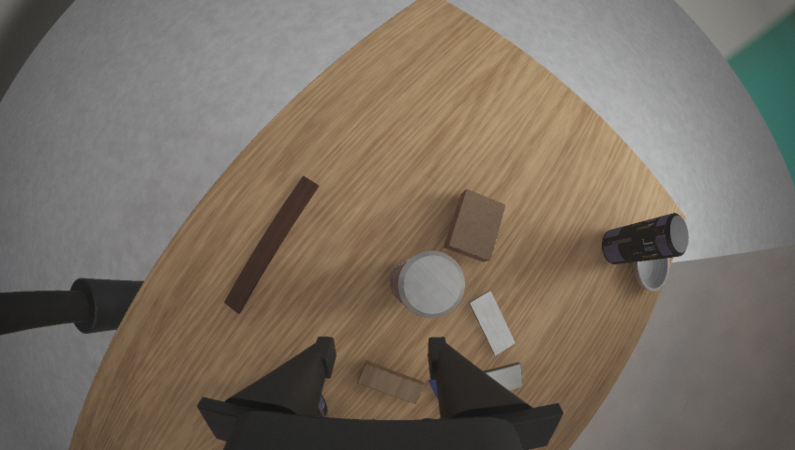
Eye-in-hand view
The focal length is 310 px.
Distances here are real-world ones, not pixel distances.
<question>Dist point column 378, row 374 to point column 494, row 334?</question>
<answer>14.9 cm</answer>
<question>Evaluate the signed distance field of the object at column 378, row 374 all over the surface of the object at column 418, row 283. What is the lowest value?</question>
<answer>8.1 cm</answer>
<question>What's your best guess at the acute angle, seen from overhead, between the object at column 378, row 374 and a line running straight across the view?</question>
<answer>23 deg</answer>
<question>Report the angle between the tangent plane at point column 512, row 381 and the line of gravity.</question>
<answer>90 deg</answer>
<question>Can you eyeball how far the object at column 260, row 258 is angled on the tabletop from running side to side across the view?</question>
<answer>59 deg</answer>
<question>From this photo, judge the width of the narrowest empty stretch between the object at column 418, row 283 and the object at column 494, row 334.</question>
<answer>4.8 cm</answer>
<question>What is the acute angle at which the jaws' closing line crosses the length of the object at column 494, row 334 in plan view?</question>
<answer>64 deg</answer>
